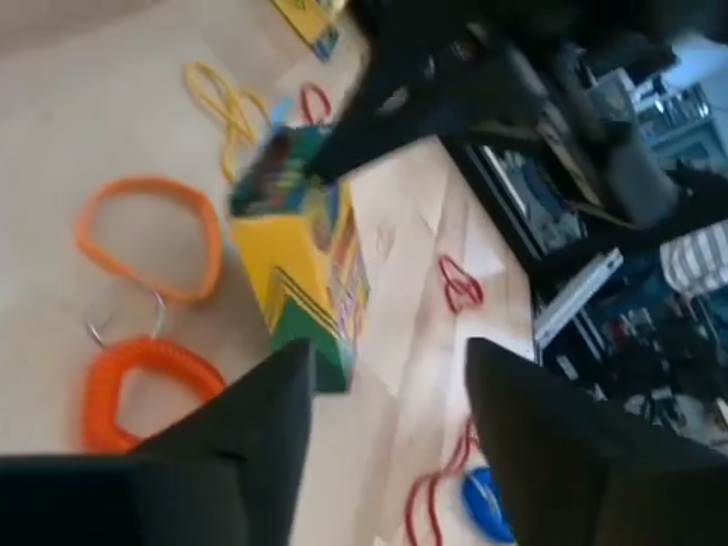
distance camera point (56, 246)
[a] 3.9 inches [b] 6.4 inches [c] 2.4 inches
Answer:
b
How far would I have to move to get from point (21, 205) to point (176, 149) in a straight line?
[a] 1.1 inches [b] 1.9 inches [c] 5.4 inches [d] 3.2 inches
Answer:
d
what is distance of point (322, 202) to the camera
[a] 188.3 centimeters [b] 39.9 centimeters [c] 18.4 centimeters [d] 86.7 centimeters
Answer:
c
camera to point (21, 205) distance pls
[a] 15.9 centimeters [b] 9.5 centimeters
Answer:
a
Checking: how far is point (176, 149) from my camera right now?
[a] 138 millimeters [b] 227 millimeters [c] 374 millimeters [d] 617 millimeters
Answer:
b
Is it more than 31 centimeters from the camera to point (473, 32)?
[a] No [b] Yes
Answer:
a
